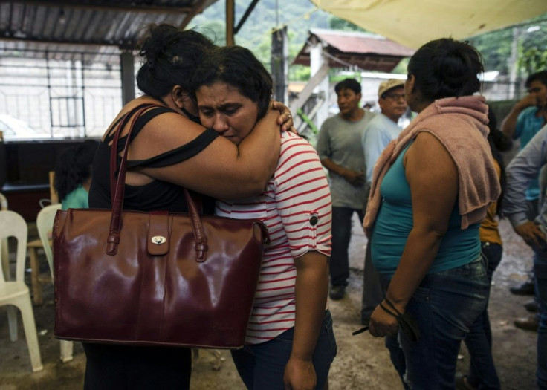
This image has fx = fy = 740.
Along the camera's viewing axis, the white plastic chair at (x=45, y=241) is thirteen feet out.
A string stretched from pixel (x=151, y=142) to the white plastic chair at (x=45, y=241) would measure seven feet.
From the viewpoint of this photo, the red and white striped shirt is seven feet away.
